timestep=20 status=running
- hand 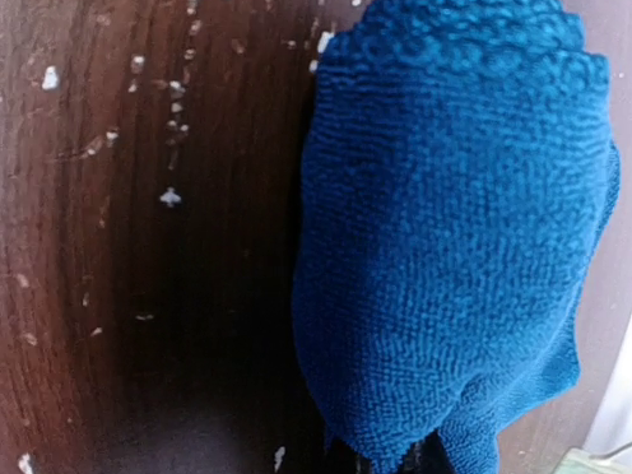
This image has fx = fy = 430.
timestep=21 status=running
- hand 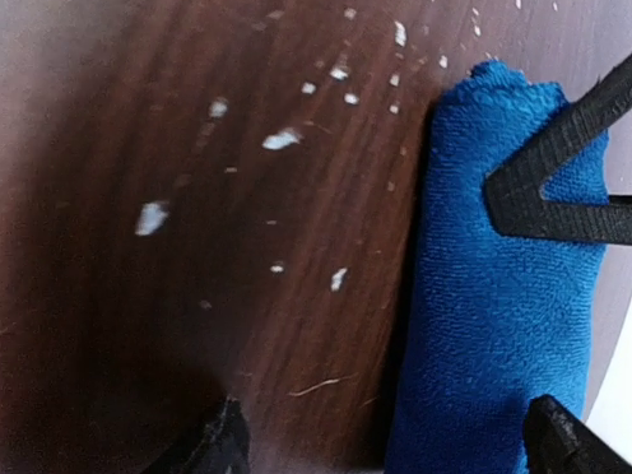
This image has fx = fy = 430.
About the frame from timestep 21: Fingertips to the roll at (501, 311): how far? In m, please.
Approximately 0.040 meters.
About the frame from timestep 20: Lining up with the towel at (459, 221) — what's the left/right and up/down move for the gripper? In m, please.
Jog 0.010 meters right and 0.057 meters up.
